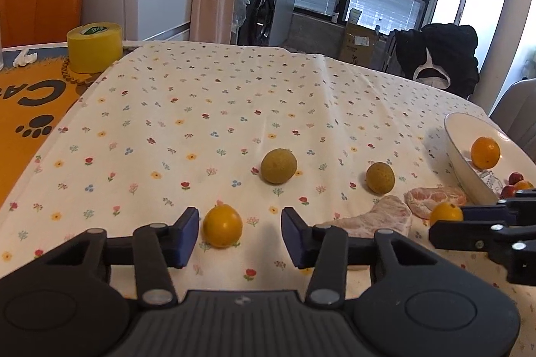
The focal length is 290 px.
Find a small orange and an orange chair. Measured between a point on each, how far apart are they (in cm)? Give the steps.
Small orange: at (222, 226), depth ≈ 16.1 cm
Orange chair: at (41, 0), depth ≈ 67.6 cm
Gap in the image plane ≈ 83.4 cm
Depth gap = 67.6 − 16.1 = 51.5 cm
Distance = √(gap in the image plane² + depth gap²) = √(83.4² + 51.5²) = 98.0 cm
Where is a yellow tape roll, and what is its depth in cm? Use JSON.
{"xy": [94, 46], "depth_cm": 31.4}
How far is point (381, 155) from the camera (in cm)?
26.5
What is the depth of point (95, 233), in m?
0.09
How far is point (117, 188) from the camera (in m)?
0.18
